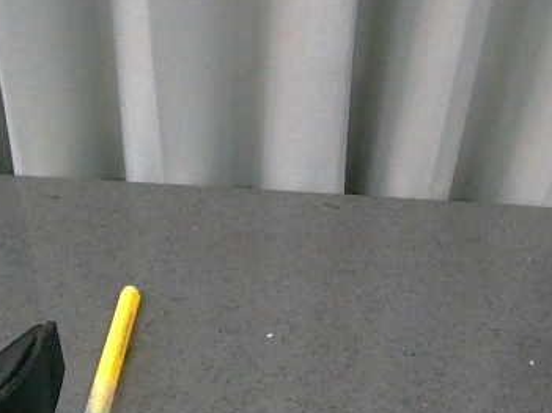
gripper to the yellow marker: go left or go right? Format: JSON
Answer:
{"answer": "left"}
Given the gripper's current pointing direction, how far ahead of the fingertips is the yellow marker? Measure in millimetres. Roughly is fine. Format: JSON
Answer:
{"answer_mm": 229}
